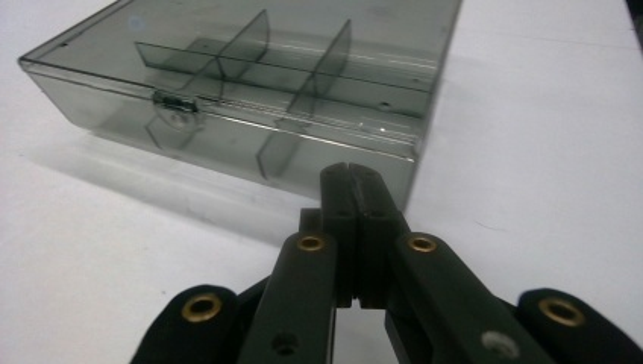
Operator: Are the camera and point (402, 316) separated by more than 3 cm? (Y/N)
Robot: Y.
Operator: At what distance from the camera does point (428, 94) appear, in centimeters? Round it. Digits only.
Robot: 19
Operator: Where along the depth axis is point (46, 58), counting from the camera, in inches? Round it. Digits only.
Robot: 7
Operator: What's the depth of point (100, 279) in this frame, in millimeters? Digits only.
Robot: 134
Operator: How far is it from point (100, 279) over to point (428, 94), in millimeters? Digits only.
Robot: 187
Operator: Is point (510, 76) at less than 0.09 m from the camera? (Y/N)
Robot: N.
